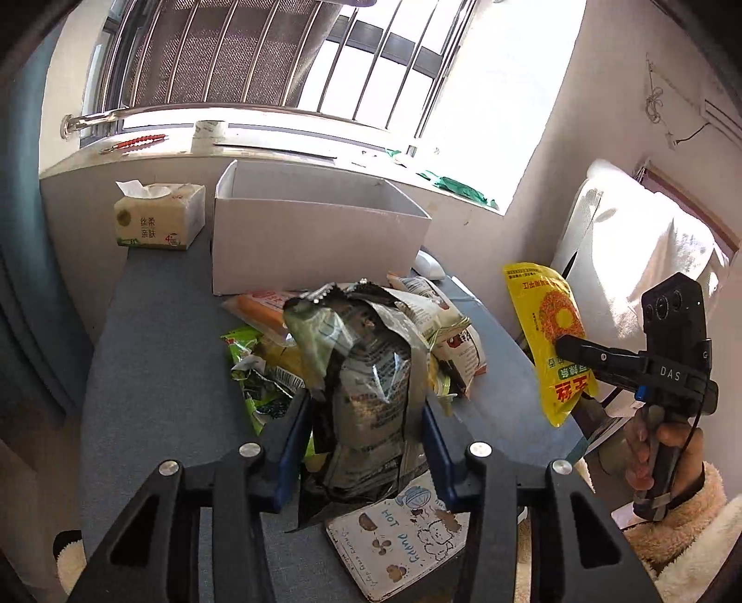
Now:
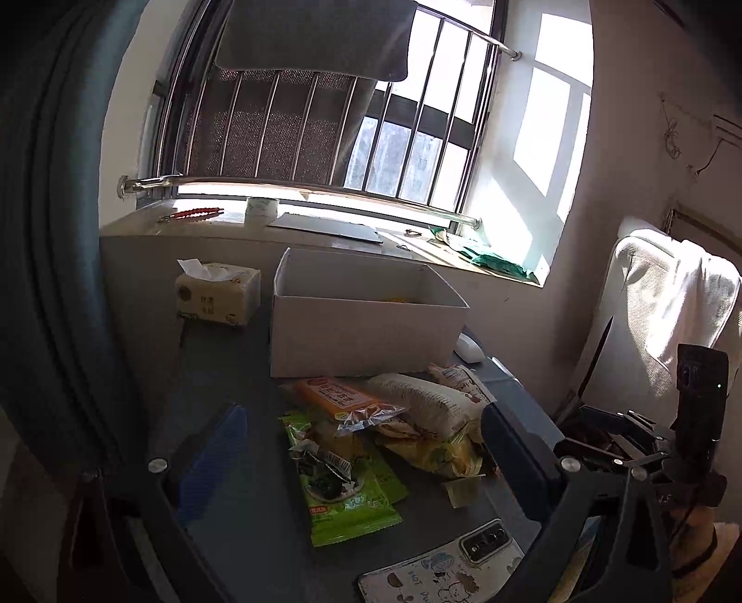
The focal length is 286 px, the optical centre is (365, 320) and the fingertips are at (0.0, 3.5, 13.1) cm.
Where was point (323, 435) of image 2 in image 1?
[269, 348]
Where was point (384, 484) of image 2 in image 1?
[344, 404]
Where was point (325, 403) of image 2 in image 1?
[272, 313]
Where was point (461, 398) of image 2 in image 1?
[428, 304]
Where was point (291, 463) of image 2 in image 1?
[236, 386]
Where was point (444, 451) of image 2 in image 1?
[412, 361]
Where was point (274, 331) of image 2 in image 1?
[216, 240]
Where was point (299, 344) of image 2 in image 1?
[244, 254]
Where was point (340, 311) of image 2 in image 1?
[289, 214]
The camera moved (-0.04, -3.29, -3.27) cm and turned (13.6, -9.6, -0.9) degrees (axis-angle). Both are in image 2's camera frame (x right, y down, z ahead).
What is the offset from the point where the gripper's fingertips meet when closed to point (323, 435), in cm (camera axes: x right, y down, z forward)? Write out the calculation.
In image 1: (269, 348)
Lens distortion: too large to triangulate
Depth by eye ~ 23.8 cm
Right of the camera ~ -3.7 cm
Down from the camera ~ 10.2 cm
From the fingertips = (right, down, depth) - fingertips = (-3.7, 10.2, 23.8) - (0.0, 3.5, 13.1) = (-3.7, 6.7, 10.7) cm
Would the fingertips close on that exact spot? no
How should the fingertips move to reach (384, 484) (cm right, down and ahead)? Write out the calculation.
In image 1: (344, 404)
Lens distortion: too large to triangulate
Depth by eye ~ 24.4 cm
Right of the camera ~ 1.8 cm
Down from the camera ~ 15.9 cm
From the fingertips = (right, down, depth) - fingertips = (1.8, 15.9, 24.4) - (0.0, 3.5, 13.1) = (1.8, 12.4, 11.3) cm
Would the fingertips close on that exact spot? no
